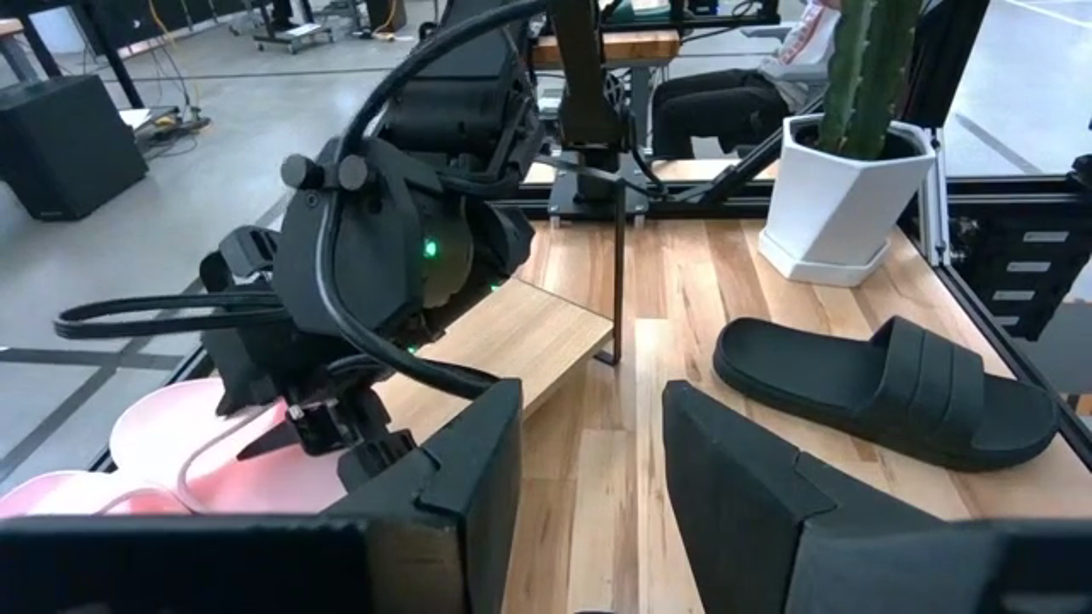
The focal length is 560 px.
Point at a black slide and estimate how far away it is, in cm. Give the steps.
Location: (900, 389)
Endpoints: (868, 439), (909, 323)
Apparent size = sqrt((909 - 868)**2 + (439 - 323)**2) = 123 px
Real size ~ 9.6 cm
Depth = focal length * real size / apparent size = 560 * 9.6 / 123 = 43.7 cm
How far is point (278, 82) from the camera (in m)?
4.885
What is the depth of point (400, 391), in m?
0.449
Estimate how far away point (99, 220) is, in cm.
294.8
